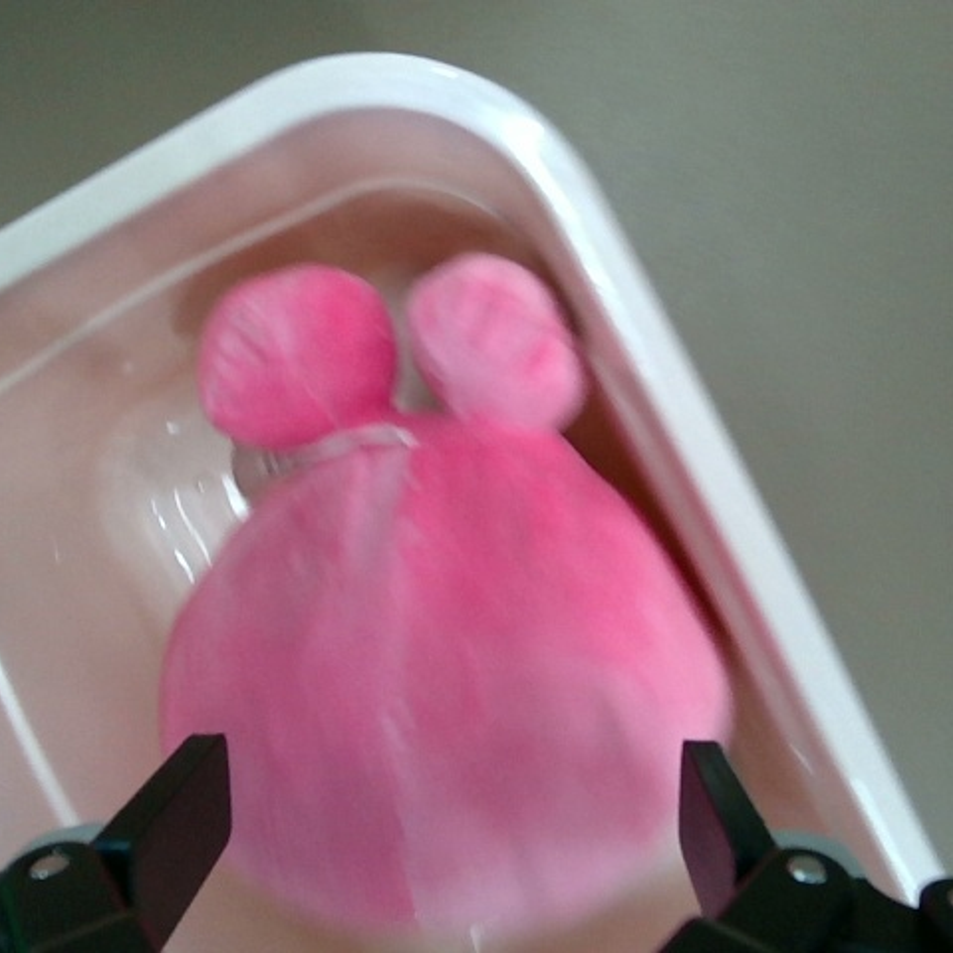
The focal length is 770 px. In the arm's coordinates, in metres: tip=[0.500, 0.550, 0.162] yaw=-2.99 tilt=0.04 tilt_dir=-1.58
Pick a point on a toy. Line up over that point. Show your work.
Toy: pixel (449, 654)
Where the gripper would land: (467, 718)
Error right in the picture ≈ -0.004 m
Error up in the picture ≈ 0.016 m
Picture right, in the arm's axes = (cos(yaw), sin(yaw)) = (cos(-2.99), sin(-2.99)) = (-0.989, -0.151)
Picture up, in the arm's axes = (-sin(yaw), cos(yaw)) = (0.151, -0.989)
Move = error right · picture right + error up · picture up = -0.004 · (-0.989, -0.151) + 0.016 · (0.151, -0.989) = (0.006, -0.015) m
New position = tip + move = (0.500, 0.550) + (0.006, -0.015) = (0.506, 0.535) m
Length of the move = √(0.006² + (-0.015)²) = 0.016 m
Already lined up (within 0.02 m)? 0.016 < 0.02, so yes
